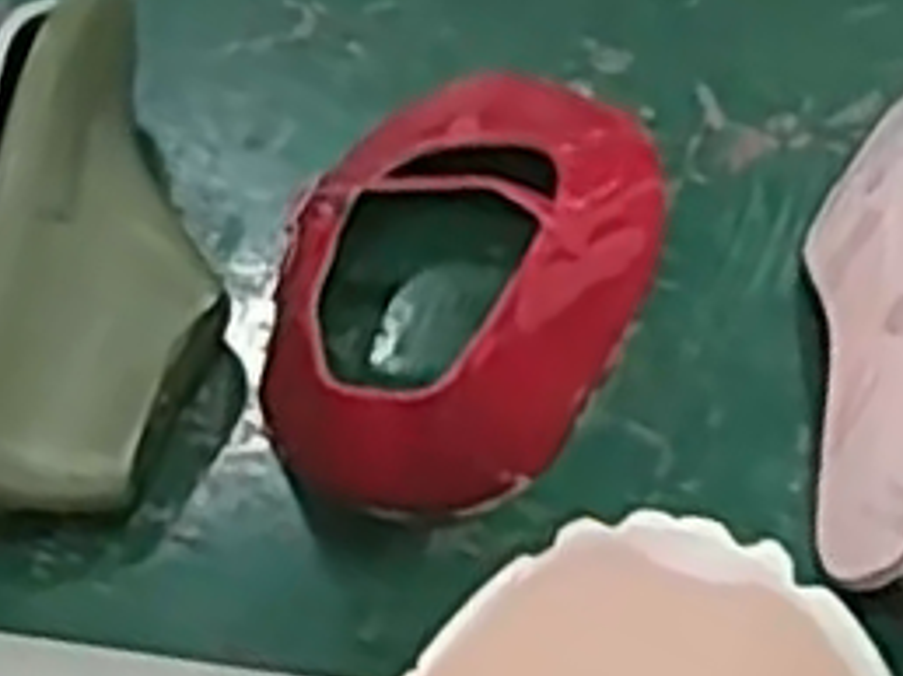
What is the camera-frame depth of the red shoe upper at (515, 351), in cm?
73.7
